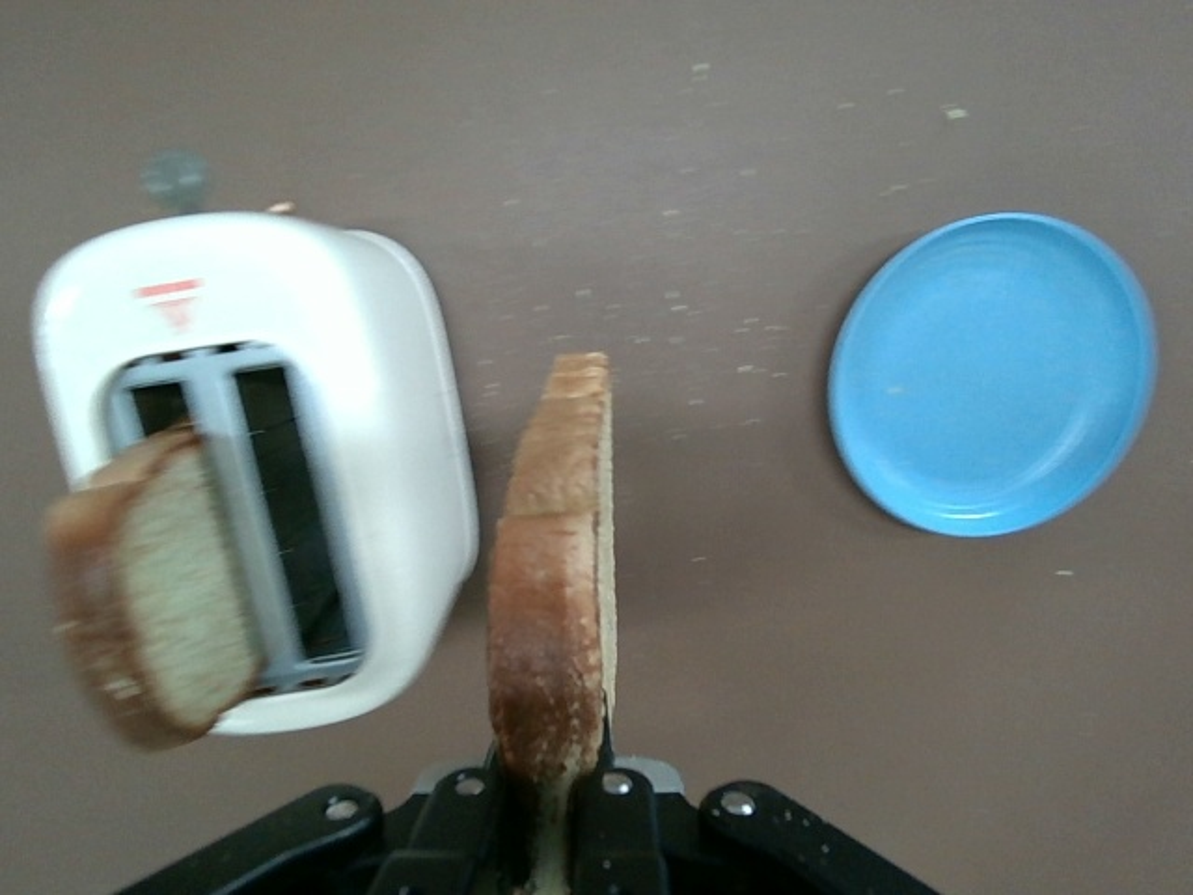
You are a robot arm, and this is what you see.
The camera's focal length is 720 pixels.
The physical width of the blue plate seen at (992,377) comes out to 7.9 in.
Comparing how far the blue plate seen at (992,377) and the bread slice seen at (155,629) are from the camera, the farther is the blue plate.
